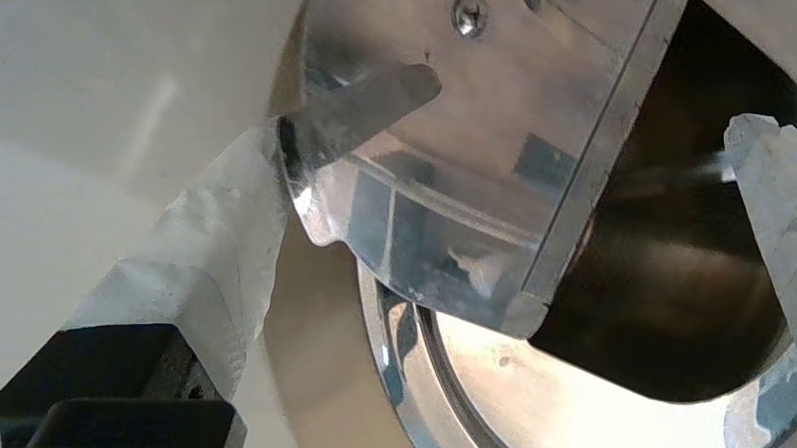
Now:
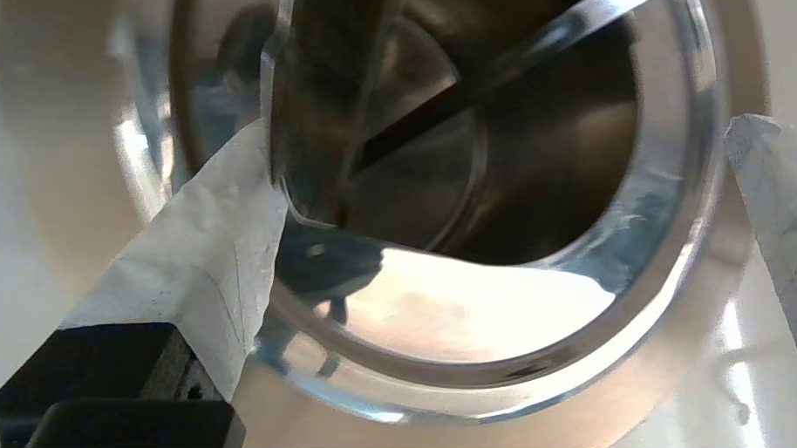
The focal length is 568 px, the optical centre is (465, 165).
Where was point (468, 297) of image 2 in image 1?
[628, 424]
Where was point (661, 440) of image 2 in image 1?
out of view
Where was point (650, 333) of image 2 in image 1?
out of view
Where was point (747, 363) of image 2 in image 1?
out of view
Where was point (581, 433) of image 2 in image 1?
out of view
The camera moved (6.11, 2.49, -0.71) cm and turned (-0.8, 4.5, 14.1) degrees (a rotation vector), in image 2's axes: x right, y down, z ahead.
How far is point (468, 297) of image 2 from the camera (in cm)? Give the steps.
In image 1: (628, 424)
Lens distortion: small
Corrected for the turn = (628, 424) rotated by (0.8, -4.5, -14.1) degrees = (635, 368)
Parallax in x = 635 - 468 = 167 px
Pixels from centre = 635 - 465 = 170 px
Depth = (focal length * move right - pixels from centre * move ahead) / parallax = (568 * 6.11 - 170 * (-0.71)) / 167 = (3470.48 - (-120.7)) / 167 = 3591.18 / 167 = 21.5 cm
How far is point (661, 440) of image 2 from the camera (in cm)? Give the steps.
In image 1: out of view, so can't triangulate
Depth ≈ 25.1 cm
